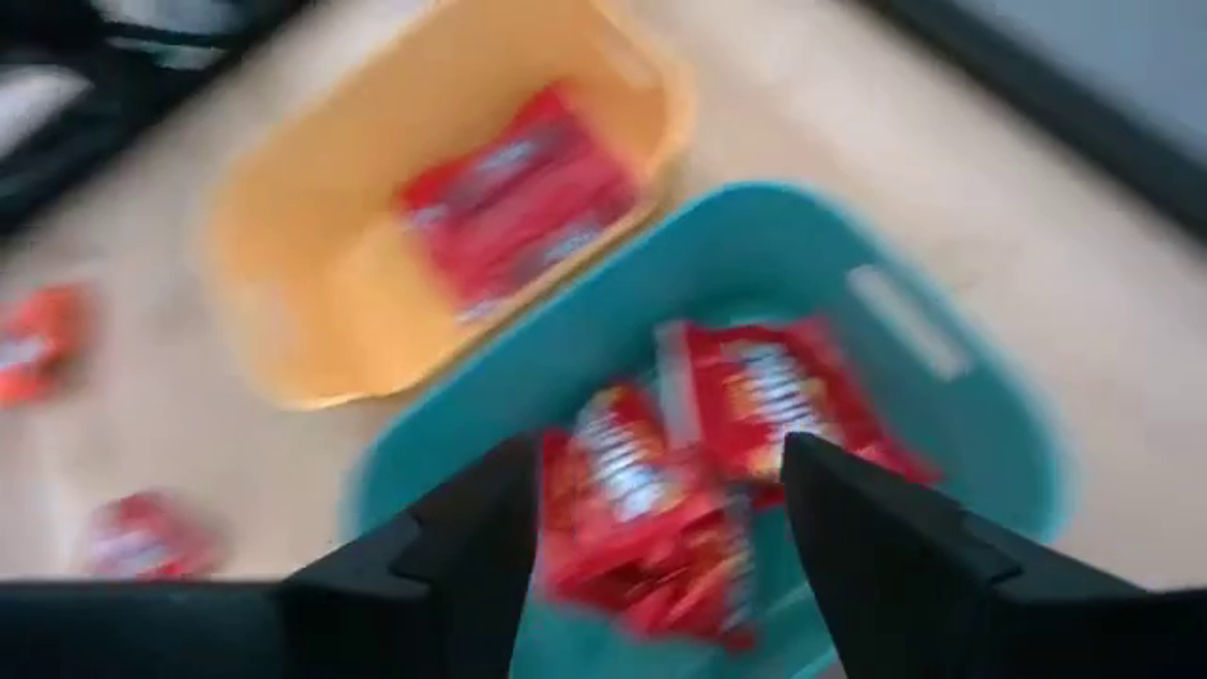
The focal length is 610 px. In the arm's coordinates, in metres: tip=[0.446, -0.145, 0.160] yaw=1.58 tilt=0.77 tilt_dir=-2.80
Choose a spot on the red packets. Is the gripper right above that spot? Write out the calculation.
Red packets: pixel (651, 498)
Spot straight below the gripper: (737, 506)
Offset right in the picture ≈ -0.028 m
Offset up in the picture ≈ 0.003 m
Picture right, in the arm's axes = (cos(yaw), sin(yaw)) = (cos(1.58), sin(1.58)) = (-0.009, 1.000)
Picture up, in the arm's axes = (-sin(yaw), cos(yaw)) = (-1.000, -0.009)
Move = offset right × picture right + offset up × picture up = -0.028 × (-0.009, 1.000) + 0.003 × (-1.000, -0.009) = (-0.003, -0.028) m
Goal = tip + move = (0.446, -0.145) + (-0.003, -0.028) = (0.443, -0.173) m
Length of the move = √((-0.003)² + (-0.028)²) = 0.028 m
Lined up (within 0.02 m)? 0.028 ≥ 0.02, so no
